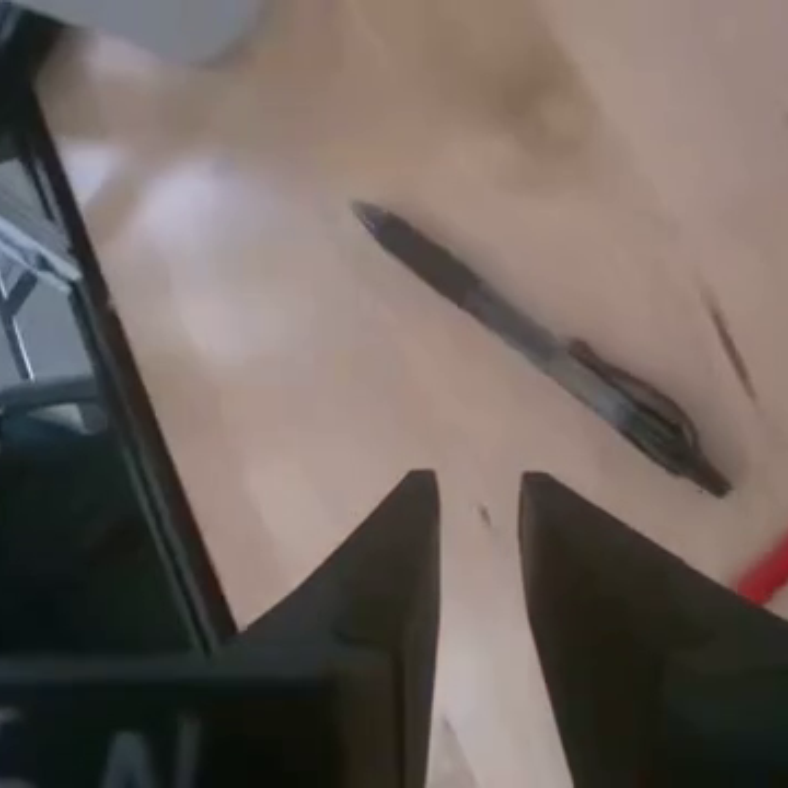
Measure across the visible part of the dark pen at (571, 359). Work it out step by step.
Actual size ≈ 13.4 cm
Edges: (377, 206), (728, 482)
Size in pixels = √((728 - 377)² + (482 - 206)²) = 447 px
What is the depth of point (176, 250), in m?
0.309
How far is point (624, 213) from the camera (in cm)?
18.9
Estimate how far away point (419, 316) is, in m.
0.232
